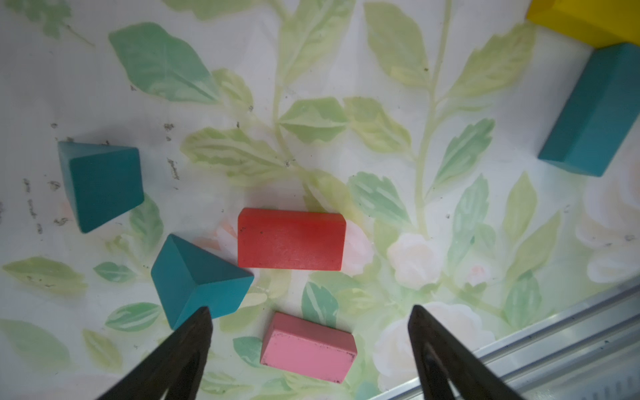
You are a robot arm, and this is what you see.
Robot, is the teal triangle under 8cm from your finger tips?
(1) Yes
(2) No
(1) Yes
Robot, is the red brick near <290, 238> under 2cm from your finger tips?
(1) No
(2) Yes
(1) No
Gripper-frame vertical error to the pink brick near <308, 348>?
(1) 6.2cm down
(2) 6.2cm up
(1) 6.2cm down
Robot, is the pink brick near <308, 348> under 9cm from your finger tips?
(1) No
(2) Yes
(2) Yes
